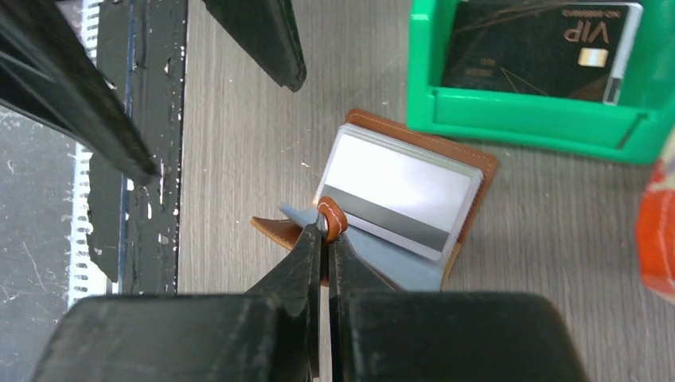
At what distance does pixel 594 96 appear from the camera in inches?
7.17

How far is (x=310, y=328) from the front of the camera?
0.07 m

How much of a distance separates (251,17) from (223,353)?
0.15m

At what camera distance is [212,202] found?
0.922 feet

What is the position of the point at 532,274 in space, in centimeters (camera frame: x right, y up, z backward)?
(11.9, -4.7, -20.3)

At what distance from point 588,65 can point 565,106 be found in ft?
0.13

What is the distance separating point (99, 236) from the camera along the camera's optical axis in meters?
0.32

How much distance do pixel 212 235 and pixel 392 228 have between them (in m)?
0.15

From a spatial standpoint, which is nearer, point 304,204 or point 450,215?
point 450,215

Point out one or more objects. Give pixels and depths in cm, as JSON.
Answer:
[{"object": "black credit card", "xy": [542, 44], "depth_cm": 18.8}, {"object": "brown card holder", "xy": [477, 179], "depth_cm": 20.5}]

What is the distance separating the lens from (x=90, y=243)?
0.32m

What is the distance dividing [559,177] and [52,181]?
438 millimetres

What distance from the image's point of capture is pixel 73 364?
0.03 meters

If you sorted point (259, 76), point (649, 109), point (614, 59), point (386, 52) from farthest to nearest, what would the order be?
point (259, 76), point (386, 52), point (614, 59), point (649, 109)

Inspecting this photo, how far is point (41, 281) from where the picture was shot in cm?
33.8

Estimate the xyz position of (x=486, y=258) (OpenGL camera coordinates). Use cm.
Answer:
(9.5, -3.9, -21.2)

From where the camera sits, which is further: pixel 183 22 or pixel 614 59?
pixel 183 22

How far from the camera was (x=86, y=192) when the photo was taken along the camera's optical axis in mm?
324
